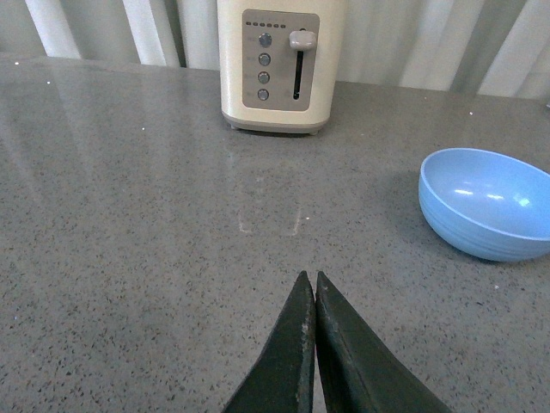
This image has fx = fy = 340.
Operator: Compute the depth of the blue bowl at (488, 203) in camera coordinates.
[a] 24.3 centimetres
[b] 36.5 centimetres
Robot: b
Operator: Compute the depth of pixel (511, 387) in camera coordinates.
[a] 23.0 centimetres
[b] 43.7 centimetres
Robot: a
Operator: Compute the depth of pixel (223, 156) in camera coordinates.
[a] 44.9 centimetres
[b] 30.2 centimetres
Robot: a
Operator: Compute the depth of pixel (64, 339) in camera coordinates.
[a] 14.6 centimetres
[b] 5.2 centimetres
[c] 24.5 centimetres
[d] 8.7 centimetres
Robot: c
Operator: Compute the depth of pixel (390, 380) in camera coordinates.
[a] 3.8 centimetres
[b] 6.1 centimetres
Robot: b
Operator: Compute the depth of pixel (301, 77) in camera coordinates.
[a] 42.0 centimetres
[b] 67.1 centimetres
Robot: a
